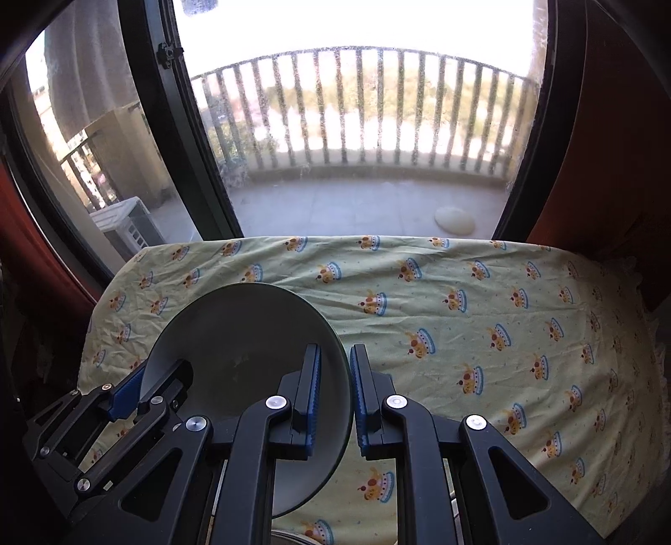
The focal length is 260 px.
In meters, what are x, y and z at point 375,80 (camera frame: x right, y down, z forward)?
(0.078, -0.382, 0.359)

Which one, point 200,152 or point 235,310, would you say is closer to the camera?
point 235,310

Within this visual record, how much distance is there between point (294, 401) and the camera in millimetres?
82

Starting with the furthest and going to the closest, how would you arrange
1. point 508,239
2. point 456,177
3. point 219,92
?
1. point 508,239
2. point 456,177
3. point 219,92

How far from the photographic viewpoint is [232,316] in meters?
0.138

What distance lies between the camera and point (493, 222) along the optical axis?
0.579m

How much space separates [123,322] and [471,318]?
22.00 inches

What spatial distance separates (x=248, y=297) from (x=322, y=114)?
0.455 m

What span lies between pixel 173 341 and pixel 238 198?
556mm

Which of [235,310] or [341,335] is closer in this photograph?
[235,310]

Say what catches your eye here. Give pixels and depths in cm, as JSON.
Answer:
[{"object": "tablecloth", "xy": [482, 327], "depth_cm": 30.5}]

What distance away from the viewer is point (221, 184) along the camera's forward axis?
1.812 ft

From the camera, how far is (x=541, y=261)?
359 millimetres

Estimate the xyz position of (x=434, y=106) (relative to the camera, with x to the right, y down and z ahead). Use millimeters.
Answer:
(197, -352, 382)

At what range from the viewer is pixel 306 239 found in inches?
16.48

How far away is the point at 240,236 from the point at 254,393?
0.633 metres

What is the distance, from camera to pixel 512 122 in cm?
35.9

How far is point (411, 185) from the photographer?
21.24 inches
